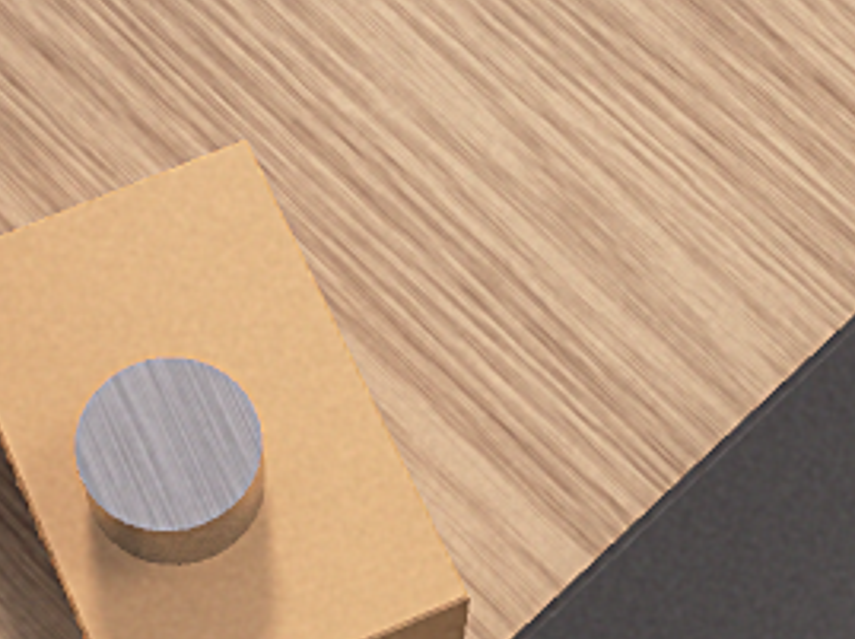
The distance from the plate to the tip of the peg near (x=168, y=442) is 0.013 m.
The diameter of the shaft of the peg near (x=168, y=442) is 0.023 m.
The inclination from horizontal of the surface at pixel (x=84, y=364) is 0°.
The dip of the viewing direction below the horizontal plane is 65°.
